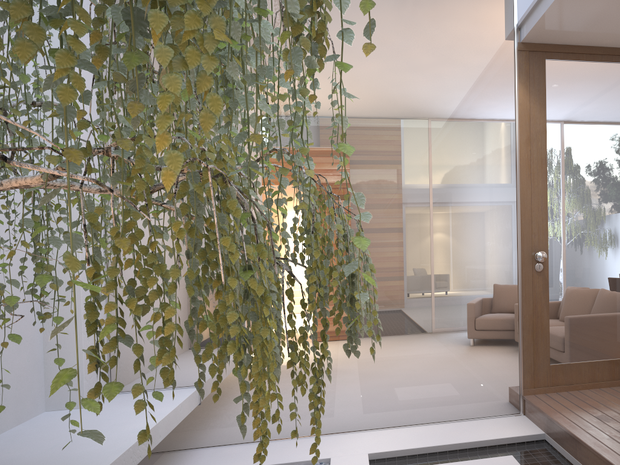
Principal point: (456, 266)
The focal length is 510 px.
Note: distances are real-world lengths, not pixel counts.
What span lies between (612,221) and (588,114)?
80cm

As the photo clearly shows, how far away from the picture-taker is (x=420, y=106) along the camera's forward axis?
11.2 feet

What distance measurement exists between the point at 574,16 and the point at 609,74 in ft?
2.16

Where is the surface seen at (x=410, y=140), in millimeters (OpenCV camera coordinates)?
(-299, -840, 3391)

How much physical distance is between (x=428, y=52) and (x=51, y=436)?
116 inches

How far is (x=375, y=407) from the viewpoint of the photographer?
3.37 m

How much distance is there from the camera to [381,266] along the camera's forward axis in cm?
336

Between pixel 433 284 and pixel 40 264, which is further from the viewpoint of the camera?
pixel 433 284

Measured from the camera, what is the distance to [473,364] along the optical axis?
11.5ft

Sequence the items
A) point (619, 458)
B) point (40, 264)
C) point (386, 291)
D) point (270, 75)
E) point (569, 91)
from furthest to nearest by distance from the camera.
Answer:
1. point (569, 91)
2. point (386, 291)
3. point (619, 458)
4. point (40, 264)
5. point (270, 75)

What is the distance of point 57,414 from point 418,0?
3.19 m

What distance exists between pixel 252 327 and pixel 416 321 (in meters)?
2.53

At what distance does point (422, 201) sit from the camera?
3414mm

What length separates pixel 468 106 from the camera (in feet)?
11.4

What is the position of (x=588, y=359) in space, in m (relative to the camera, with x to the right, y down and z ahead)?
(0.99, 0.67, 3.69)

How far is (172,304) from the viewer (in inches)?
62.3

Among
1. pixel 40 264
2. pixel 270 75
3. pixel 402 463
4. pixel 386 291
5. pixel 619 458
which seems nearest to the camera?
pixel 270 75

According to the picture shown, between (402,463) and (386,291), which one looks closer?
(402,463)

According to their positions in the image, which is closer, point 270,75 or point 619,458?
point 270,75

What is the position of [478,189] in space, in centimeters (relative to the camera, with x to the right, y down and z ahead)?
(16, -53, 349)

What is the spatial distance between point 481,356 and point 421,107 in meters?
1.75

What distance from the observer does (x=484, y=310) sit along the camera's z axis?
351 centimetres

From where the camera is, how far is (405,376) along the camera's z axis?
3.41m
